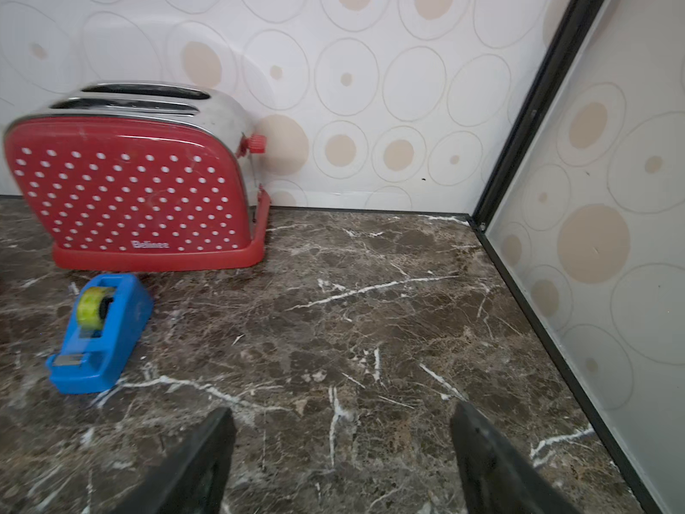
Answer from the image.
Is point (x=221, y=213) or point (x=310, y=401) the nearer one?
[A] point (x=221, y=213)
[B] point (x=310, y=401)
[B] point (x=310, y=401)
Estimate how far point (x=479, y=241) lies from point (x=221, y=213) in the physical scene.
[A] 31.4 in
[B] 55.1 in
[C] 18.0 in
[D] 10.3 in
[C] 18.0 in
Looking at this photo, what's the depth of point (x=40, y=198)?
[A] 12.9 in
[B] 7.8 in
[A] 12.9 in
What margin of depth does point (x=479, y=241) have over point (x=460, y=321)?
[A] 10.2 in
[B] 5.7 in
[B] 5.7 in
how far apart point (x=460, y=321) and point (x=40, y=198)
[A] 10.4 in
[B] 21.3 in
[B] 21.3 in
Guess how far point (x=312, y=318) is from the lens.
[A] 15.2 in
[B] 22.0 in
[A] 15.2 in
